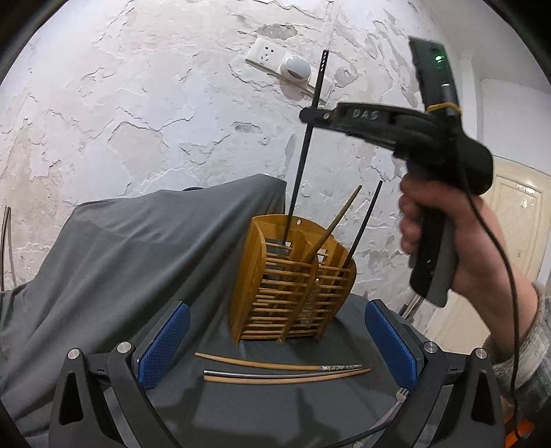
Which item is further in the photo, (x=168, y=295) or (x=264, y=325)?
(x=264, y=325)

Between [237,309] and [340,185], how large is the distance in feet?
1.674

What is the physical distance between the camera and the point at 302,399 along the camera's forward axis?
0.618 feet

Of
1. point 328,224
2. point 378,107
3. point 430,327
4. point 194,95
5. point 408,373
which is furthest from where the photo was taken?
point 430,327

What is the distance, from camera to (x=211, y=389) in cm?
17.2

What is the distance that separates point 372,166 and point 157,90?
687 millimetres

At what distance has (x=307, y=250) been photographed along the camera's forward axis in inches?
10.29

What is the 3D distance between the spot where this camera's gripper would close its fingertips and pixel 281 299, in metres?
0.125

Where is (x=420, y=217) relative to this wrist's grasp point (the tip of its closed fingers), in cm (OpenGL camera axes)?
(11.2, 5.2, -0.6)

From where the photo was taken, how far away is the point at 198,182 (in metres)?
0.441

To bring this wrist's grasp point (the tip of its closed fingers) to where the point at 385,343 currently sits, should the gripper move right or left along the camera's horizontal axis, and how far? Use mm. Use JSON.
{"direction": "right", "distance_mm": 50}

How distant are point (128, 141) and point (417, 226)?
50.8 cm

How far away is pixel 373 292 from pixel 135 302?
1007 millimetres

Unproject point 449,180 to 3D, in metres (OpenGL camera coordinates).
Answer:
(0.117, 0.040, -0.104)

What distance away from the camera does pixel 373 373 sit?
0.247m

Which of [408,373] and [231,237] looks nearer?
[408,373]

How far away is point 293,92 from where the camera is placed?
17.81 inches

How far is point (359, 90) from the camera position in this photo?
1.731 ft

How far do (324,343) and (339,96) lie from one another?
636mm

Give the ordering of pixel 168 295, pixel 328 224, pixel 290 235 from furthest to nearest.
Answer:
pixel 328 224, pixel 290 235, pixel 168 295

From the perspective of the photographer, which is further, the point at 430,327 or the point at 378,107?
the point at 430,327

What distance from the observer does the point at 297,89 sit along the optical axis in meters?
0.452

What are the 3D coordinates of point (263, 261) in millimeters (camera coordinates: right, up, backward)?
(-12, -22, -213)

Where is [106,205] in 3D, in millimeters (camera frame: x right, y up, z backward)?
(-239, 48, -226)

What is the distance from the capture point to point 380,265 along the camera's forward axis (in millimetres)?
879

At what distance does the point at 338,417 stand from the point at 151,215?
324 mm

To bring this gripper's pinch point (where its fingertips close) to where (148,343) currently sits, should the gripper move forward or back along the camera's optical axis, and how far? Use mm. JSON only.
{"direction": "back", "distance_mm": 65}
